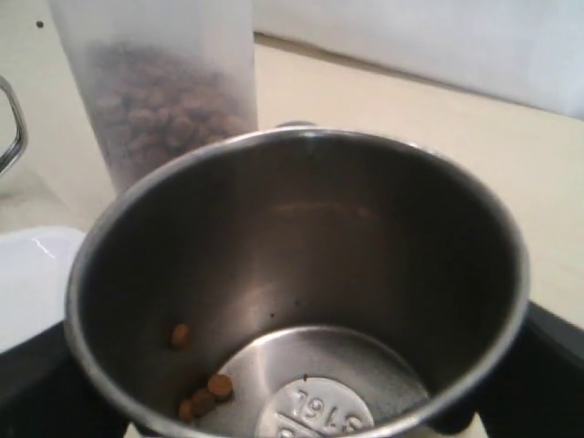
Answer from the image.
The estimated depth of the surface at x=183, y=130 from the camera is 6.6 in.
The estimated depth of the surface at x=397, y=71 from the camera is 16.8 in.
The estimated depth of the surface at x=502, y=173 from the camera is 10.8 in.
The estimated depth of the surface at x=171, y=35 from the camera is 5.9 in.
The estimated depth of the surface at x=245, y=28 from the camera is 6.3 in.
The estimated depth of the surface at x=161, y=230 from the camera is 4.1 in.
